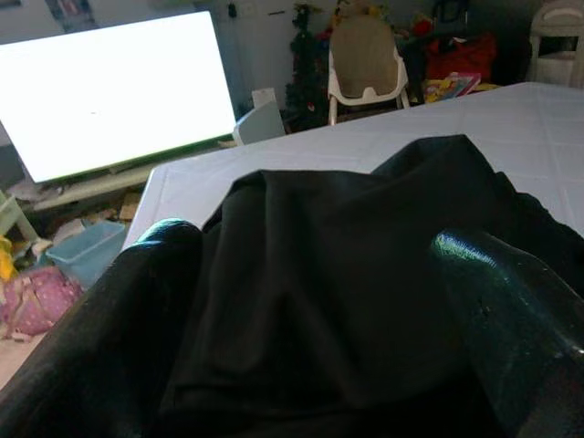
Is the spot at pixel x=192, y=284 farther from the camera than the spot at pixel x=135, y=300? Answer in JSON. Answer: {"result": true}
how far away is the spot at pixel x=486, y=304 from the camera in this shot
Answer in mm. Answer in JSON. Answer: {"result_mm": 79}
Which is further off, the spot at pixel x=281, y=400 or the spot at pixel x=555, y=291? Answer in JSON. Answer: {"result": "spot at pixel x=281, y=400"}
